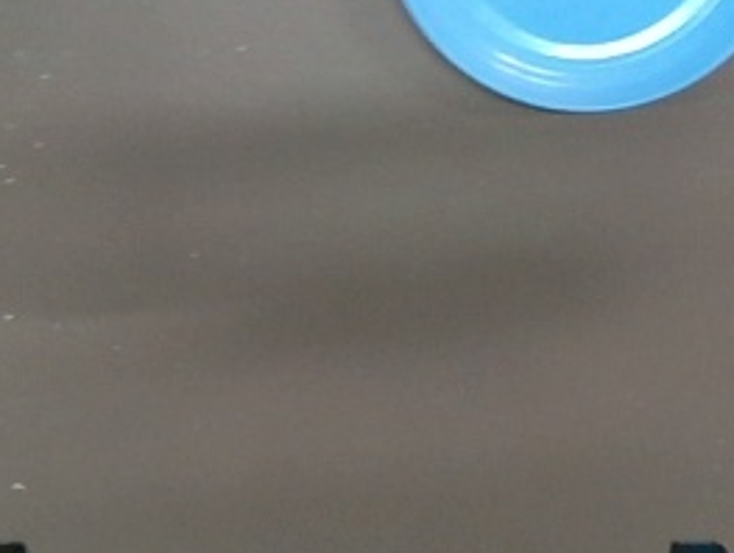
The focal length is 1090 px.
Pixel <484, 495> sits 62 cm from the camera.
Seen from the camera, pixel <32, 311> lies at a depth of 59 cm.
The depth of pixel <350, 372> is 59 cm.
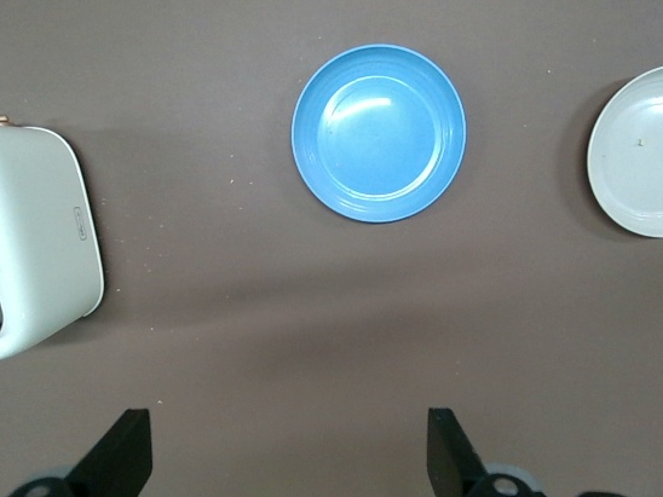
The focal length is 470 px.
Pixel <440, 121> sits 54 cm from the camera.
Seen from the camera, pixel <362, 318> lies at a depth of 59 cm.
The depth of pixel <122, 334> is 59 cm.
